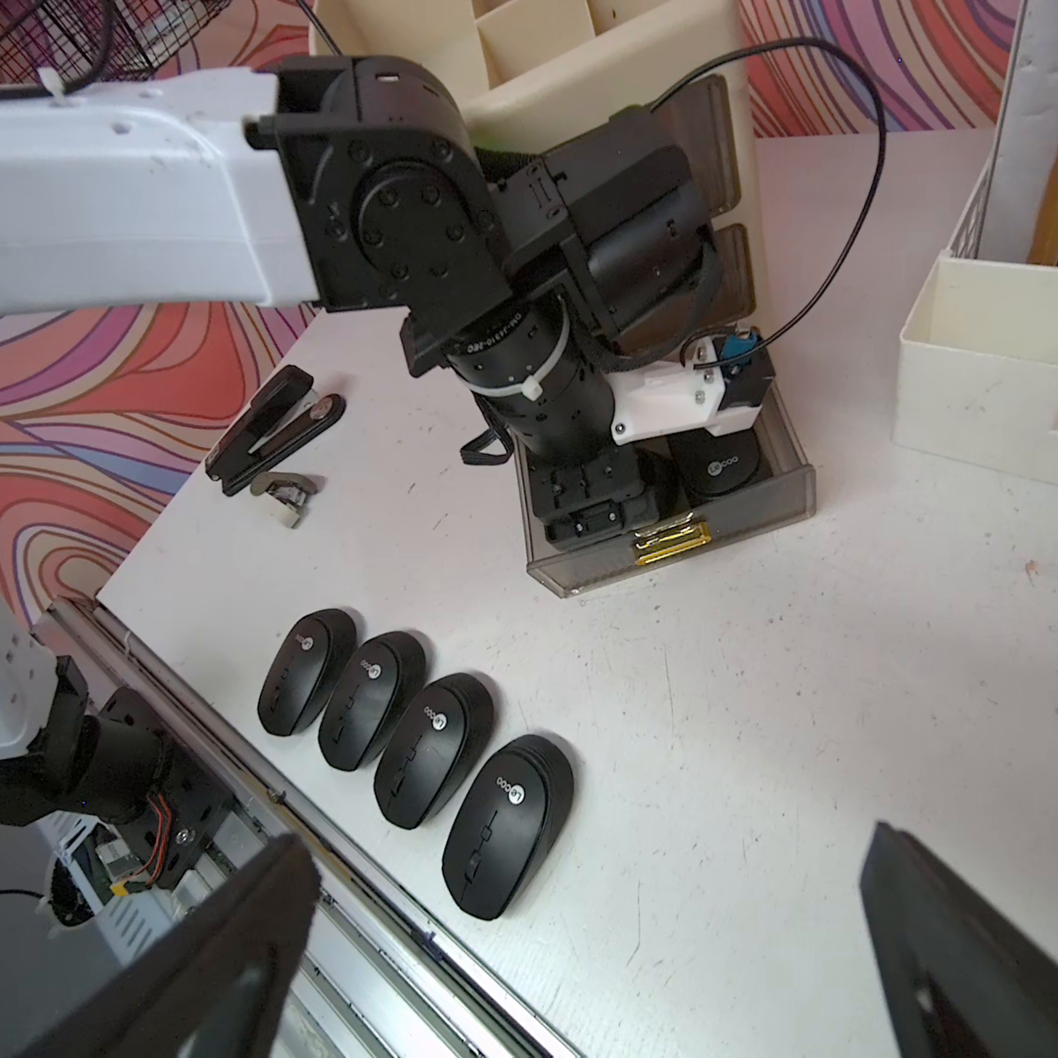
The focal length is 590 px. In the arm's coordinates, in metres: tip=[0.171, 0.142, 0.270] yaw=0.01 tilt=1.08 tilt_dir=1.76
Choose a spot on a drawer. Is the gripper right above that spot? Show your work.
Drawer: pixel (786, 495)
Going straight down, the gripper lands at: (761, 924)
Error right in the image ≈ 0.050 m
Error up in the image ≈ 0.219 m
Image right, in the arm's axes = (cos(yaw), sin(yaw)) = (cos(0.01), sin(0.01)) = (1.000, 0.010)
Image up, in the arm's axes = (-sin(yaw), cos(yaw)) = (-0.010, 1.000)
Move = error right · image right + error up · image up = 0.050 · (1.000, 0.010) + 0.219 · (-0.010, 1.000) = (0.048, 0.220) m
New position = tip + move = (0.171, 0.142) + (0.048, 0.220) = (0.219, 0.362) m
Distance to move = √(0.048² + 0.220²) = 0.225 m
Lined up (within 0.02 m)? 0.225 ≥ 0.02, so no
